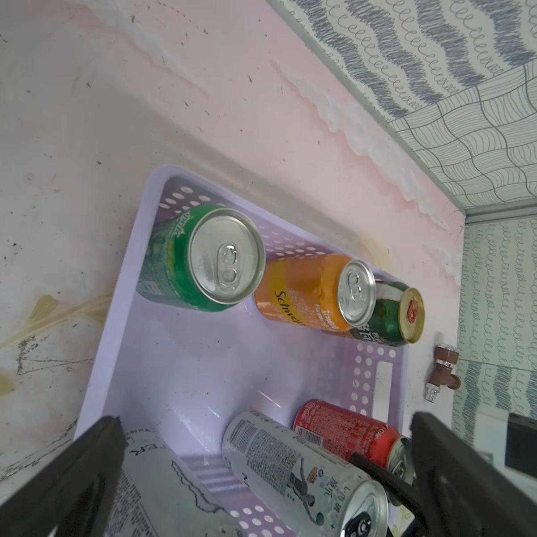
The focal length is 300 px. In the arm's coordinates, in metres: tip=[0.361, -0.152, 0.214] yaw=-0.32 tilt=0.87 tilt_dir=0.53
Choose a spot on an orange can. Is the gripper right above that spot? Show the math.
Orange can: pixel (306, 292)
Going straight down, the gripper lands at: (119, 356)
Error right in the image ≈ 0.127 m
Error up in the image ≈ 0.048 m
Image right, in the arm's axes = (cos(yaw), sin(yaw)) = (cos(-0.32), sin(-0.32)) = (0.949, -0.315)
Image up, in the arm's axes = (-sin(yaw), cos(yaw)) = (0.315, 0.949)
Move = error right · image right + error up · image up = 0.127 · (0.949, -0.315) + 0.048 · (0.315, 0.949) = (0.136, 0.006) m
Goal = tip + move = (0.361, -0.152) + (0.136, 0.006) = (0.497, -0.146) m
Distance to move = √(0.136² + 0.006²) = 0.136 m
Lined up (within 0.02 m)? 0.136 ≥ 0.02, so no
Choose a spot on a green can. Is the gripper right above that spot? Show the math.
Green can: pixel (204, 261)
Going straight down, the gripper lands at: (119, 356)
Error right in the image ≈ 0.017 m
Error up in the image ≈ 0.061 m
Image right, in the arm's axes = (cos(yaw), sin(yaw)) = (cos(-0.32), sin(-0.32)) = (0.949, -0.315)
Image up, in the arm's axes = (-sin(yaw), cos(yaw)) = (0.315, 0.949)
Move = error right · image right + error up · image up = 0.017 · (0.949, -0.315) + 0.061 · (0.315, 0.949) = (0.035, 0.053) m
Goal = tip + move = (0.361, -0.152) + (0.035, 0.053) = (0.396, -0.099) m
Distance to move = √(0.035² + 0.053²) = 0.064 m
Lined up (within 0.02 m)? 0.064 ≥ 0.02, so no
